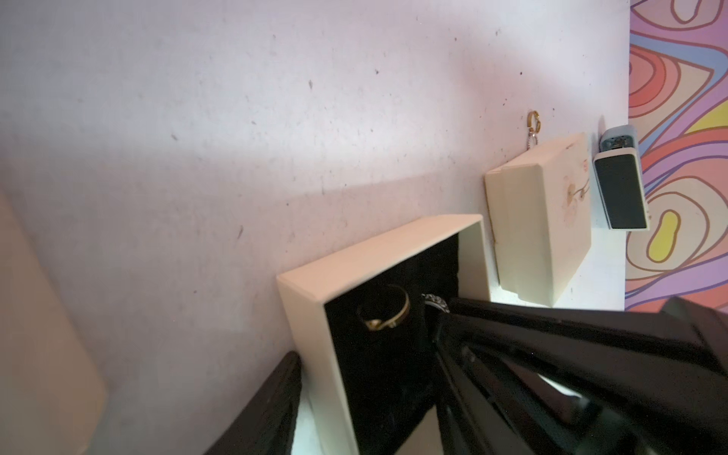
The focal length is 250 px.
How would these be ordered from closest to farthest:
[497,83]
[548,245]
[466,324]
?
[466,324] < [548,245] < [497,83]

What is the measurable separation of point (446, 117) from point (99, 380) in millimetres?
169

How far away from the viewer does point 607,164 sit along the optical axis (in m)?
0.321

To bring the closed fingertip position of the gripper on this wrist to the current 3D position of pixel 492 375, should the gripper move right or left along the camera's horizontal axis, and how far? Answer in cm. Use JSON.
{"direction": "right", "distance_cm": 5.4}

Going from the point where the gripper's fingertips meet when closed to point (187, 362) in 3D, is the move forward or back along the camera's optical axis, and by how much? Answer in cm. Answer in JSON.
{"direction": "back", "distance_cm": 1.8}

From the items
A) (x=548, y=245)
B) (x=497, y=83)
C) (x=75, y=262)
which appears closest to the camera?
(x=75, y=262)

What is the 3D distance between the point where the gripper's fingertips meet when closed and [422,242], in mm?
49

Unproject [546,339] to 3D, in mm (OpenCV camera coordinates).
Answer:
(65, 39, 90)

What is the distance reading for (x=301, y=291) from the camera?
7.7 cm

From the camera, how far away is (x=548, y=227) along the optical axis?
151mm

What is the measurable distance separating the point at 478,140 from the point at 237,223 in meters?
0.152

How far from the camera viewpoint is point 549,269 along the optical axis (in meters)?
0.157

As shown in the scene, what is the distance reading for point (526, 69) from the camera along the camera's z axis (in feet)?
0.679

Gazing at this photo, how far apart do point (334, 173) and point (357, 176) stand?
1.1 centimetres

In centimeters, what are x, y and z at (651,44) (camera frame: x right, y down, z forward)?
(53.4, -31.3, 47.3)

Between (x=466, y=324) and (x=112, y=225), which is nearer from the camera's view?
(x=112, y=225)

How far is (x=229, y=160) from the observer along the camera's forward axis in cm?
8.1

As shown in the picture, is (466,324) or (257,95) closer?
(257,95)

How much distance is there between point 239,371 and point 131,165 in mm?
67

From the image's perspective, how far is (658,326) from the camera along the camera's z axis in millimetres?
87

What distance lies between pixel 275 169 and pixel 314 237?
2.8 cm

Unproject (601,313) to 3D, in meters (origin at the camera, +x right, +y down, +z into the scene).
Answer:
(0.091, 0.032, 0.097)

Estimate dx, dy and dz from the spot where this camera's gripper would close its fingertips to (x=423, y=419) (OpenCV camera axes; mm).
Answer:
(28, 38, 28)

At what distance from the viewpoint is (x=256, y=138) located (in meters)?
0.086

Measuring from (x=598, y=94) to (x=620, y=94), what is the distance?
0.473ft

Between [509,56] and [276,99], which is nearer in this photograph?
[276,99]

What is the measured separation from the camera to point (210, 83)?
77 millimetres
